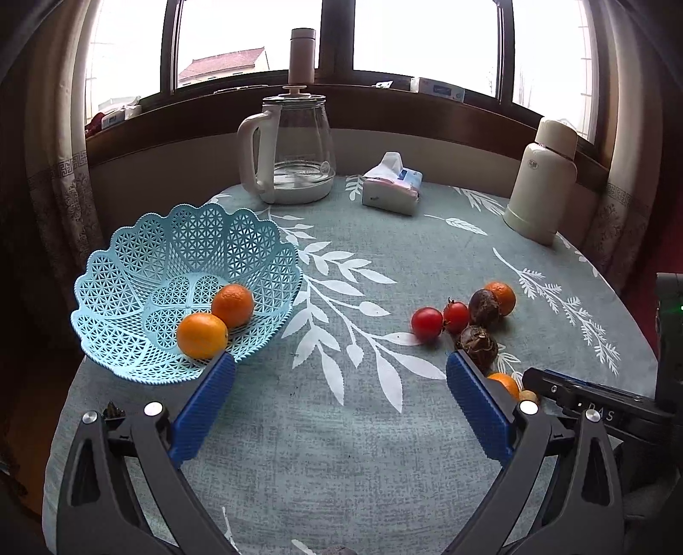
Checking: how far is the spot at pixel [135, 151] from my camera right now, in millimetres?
539 millimetres

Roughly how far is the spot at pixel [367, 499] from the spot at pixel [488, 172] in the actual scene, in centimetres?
77.5 centimetres

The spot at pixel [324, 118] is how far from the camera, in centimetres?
39.1 centimetres

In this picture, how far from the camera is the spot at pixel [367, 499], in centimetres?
11.8 centimetres

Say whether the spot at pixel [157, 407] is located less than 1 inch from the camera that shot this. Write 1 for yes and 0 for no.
0

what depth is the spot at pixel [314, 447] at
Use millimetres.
145 millimetres

